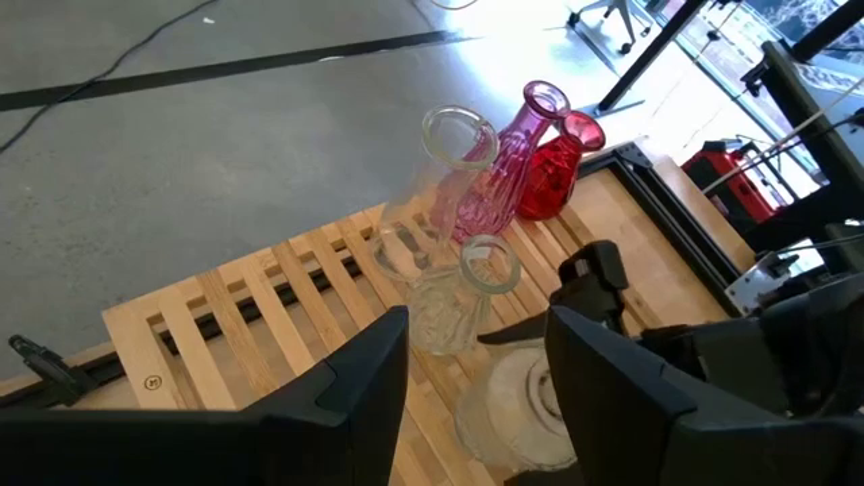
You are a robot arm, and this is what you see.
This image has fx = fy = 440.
| the red vase at column 554, row 164 L/R | right |
| the pink vase at column 490, row 201 L/R | right |
| viewer distance to the red vase at column 554, row 164 | 15.3 inches |
